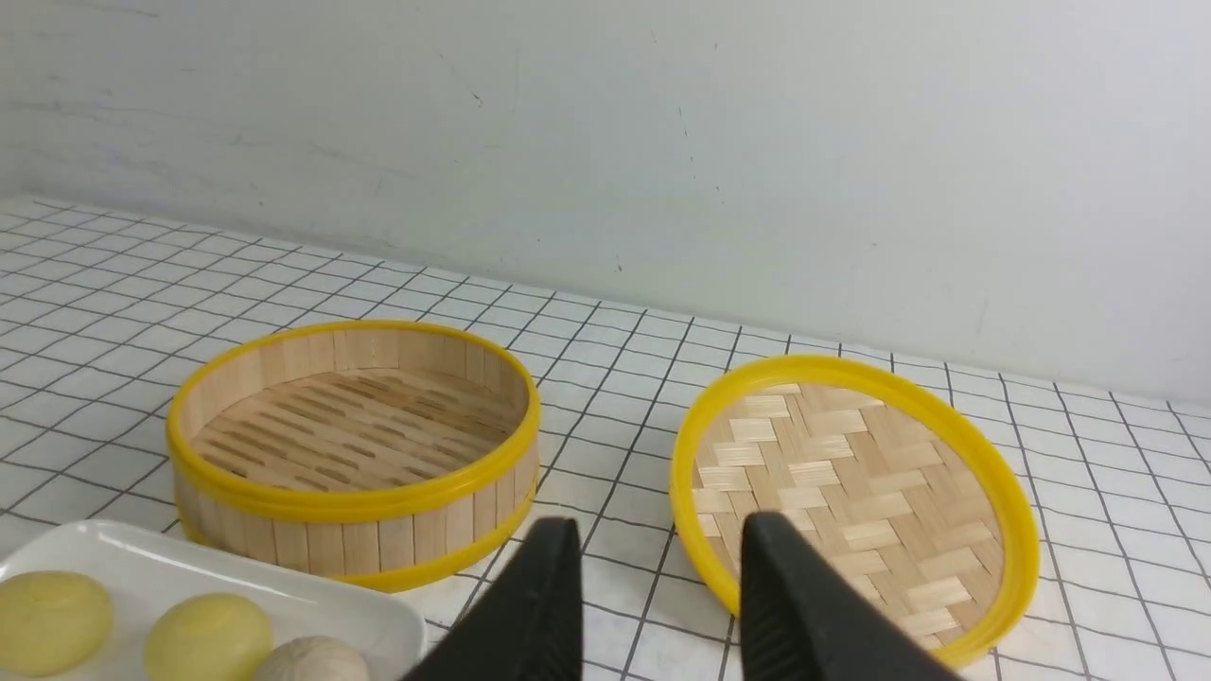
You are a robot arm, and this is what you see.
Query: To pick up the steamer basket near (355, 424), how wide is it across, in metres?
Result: 0.209 metres
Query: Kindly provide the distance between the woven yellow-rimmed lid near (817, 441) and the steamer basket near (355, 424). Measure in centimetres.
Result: 31.4 centimetres
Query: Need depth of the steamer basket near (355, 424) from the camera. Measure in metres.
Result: 0.589 metres
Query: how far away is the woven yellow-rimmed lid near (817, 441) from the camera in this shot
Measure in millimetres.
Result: 573 millimetres
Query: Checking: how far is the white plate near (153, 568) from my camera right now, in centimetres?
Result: 47.3 centimetres
